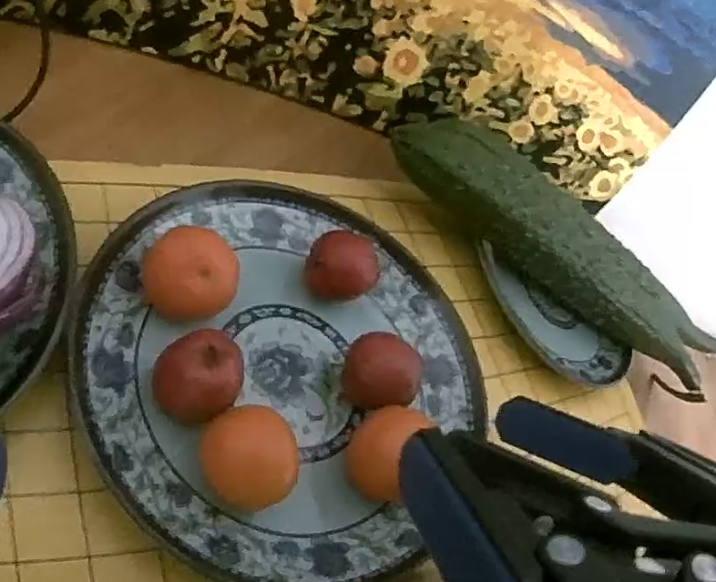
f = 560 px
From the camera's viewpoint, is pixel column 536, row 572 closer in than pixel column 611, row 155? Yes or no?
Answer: Yes
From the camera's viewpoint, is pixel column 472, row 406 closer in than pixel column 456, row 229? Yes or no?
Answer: Yes
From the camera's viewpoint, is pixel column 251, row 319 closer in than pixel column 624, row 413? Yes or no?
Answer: Yes
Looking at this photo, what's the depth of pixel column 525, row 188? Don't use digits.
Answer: Three hundred five millimetres
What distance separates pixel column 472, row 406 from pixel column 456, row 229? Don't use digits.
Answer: One hundred thirty-two millimetres
